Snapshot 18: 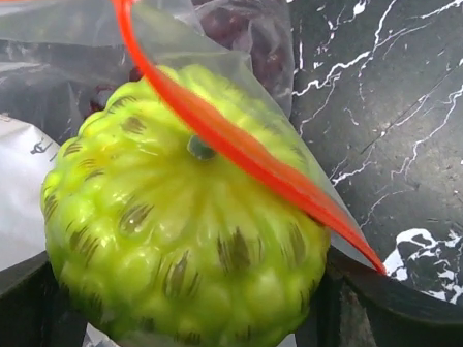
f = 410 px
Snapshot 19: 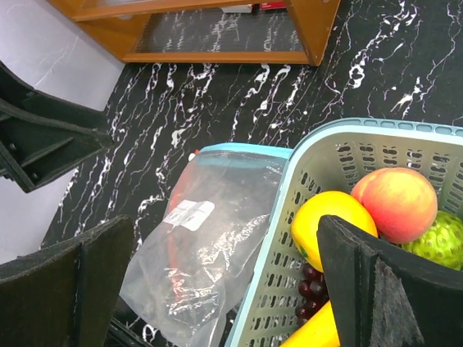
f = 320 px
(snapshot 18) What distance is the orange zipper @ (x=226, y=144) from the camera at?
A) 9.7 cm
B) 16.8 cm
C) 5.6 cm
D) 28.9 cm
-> A)
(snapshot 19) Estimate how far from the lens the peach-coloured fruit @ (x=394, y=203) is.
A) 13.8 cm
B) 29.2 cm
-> B)
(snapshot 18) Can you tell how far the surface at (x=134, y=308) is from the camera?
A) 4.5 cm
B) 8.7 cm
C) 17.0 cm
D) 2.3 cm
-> B)
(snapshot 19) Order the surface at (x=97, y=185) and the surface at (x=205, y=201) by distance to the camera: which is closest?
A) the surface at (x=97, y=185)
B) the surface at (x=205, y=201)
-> B)
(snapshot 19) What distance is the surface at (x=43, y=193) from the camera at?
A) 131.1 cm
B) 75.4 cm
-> B)
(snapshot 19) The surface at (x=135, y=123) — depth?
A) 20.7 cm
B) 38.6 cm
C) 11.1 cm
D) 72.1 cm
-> D)
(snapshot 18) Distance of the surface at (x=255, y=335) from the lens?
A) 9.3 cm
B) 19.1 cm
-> A)
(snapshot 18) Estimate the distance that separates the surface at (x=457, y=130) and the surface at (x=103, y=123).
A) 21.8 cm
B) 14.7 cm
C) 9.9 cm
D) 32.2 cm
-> A)
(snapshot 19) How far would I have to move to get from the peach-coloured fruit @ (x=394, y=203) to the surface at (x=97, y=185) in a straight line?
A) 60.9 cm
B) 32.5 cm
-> A)
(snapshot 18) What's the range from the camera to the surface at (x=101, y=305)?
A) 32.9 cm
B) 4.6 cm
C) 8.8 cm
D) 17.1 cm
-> C)
